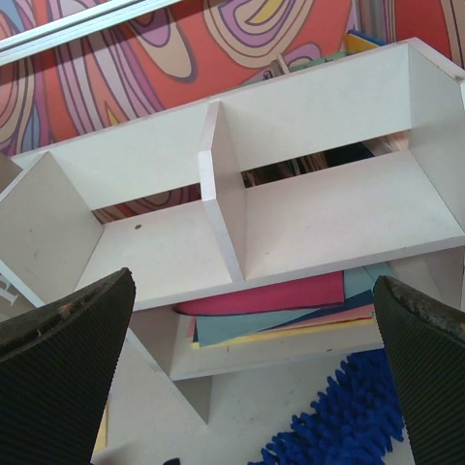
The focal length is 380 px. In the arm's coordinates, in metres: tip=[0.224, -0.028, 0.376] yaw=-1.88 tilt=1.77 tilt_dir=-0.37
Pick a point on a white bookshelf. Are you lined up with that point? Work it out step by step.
White bookshelf: at (404, 208)
Spot straight below the gripper: (318, 435)
Offset right in the picture ≈ 0.103 m
Offset up in the picture ≈ 0.182 m
Picture right, in the arm's axes = (cos(yaw), sin(yaw)) = (cos(-1.88), sin(-1.88)) = (-0.304, -0.953)
Picture up, in the arm's axes = (-sin(yaw), cos(yaw)) = (0.953, -0.304)
Move = offset right × picture right + offset up × picture up = 0.103 × (-0.304, -0.953) + 0.182 × (0.953, -0.304) = (0.142, -0.153) m
New position = tip + move = (0.224, -0.028) + (0.142, -0.153) = (0.366, -0.181) m
Length of the move = √(0.142² + (-0.153)²) = 0.209 m
Lined up (within 0.02 m)? 0.209 ≥ 0.02, so no
